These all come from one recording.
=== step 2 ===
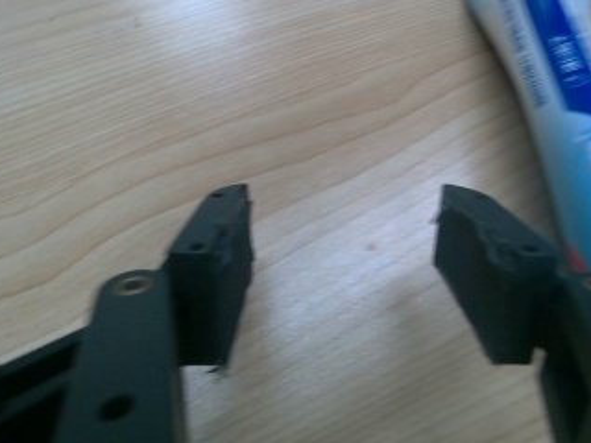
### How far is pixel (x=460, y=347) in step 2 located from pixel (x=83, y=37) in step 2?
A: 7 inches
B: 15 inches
A

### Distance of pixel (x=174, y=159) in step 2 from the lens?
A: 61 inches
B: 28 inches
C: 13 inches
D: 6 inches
D

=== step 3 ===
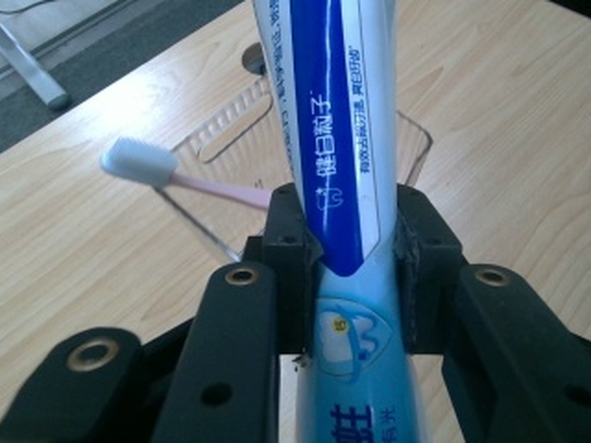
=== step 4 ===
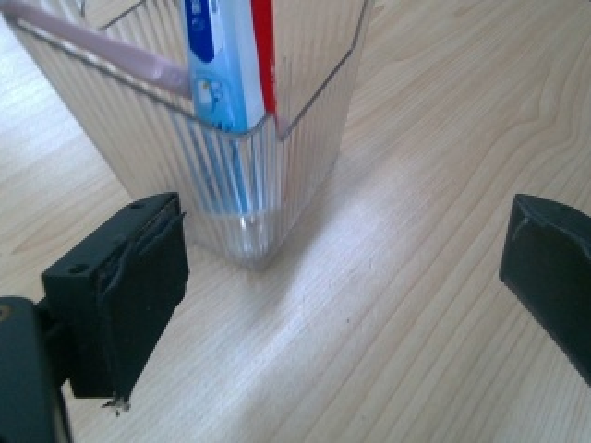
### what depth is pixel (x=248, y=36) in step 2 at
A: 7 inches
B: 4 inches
A

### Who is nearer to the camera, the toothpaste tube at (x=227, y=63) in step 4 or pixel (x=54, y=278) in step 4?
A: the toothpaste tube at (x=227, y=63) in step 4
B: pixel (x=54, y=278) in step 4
B

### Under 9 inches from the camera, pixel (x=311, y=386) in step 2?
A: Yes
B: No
A

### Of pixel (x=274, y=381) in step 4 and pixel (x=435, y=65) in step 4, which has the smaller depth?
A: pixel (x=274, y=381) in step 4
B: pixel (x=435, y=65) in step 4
A

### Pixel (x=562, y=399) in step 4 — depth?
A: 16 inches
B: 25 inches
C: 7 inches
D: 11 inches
C

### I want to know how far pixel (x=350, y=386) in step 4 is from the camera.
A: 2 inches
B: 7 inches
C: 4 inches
B

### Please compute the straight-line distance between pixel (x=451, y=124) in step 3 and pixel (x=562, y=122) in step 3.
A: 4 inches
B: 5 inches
A

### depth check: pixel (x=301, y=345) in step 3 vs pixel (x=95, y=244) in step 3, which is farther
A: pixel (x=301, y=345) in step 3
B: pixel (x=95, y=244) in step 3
B

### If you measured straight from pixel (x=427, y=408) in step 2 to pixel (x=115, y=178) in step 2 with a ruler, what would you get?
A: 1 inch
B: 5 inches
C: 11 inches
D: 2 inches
B

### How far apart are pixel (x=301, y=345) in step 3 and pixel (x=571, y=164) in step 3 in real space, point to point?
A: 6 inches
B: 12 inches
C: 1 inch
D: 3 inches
B

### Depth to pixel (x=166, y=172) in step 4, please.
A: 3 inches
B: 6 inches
B

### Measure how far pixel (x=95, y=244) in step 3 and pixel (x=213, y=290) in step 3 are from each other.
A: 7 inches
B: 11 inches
B

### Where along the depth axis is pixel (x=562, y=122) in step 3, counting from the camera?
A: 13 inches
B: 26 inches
A

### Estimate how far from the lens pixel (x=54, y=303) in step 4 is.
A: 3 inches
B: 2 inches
A

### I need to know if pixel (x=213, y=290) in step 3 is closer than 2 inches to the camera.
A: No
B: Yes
A

